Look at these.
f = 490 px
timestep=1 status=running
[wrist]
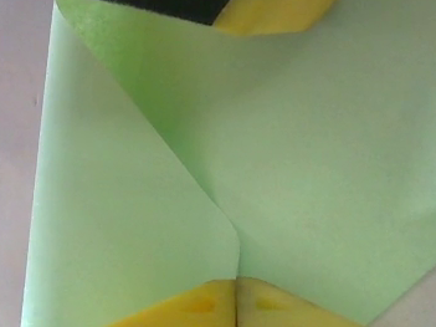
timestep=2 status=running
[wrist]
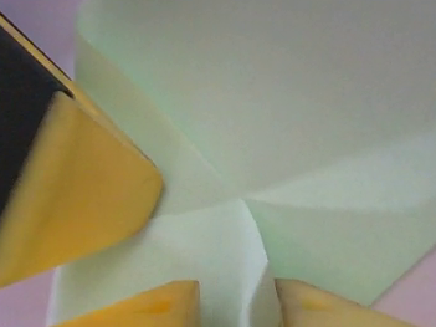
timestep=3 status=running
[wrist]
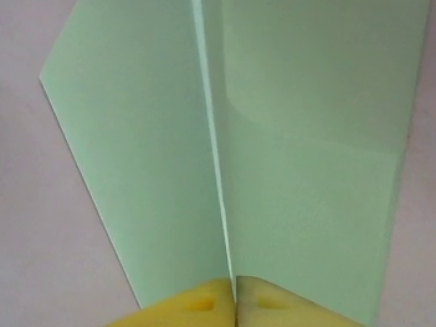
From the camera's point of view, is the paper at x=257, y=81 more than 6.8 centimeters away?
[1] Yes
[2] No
1
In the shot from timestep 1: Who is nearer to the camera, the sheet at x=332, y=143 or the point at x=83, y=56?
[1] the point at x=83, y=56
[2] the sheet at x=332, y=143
2
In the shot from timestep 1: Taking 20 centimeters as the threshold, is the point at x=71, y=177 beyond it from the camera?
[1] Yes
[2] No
2
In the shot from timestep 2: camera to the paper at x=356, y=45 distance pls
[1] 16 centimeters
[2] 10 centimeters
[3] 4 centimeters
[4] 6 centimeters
2
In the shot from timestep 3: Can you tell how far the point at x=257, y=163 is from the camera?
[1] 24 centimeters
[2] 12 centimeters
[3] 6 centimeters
2
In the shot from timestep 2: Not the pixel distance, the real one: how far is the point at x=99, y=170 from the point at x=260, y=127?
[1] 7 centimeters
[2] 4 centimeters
2
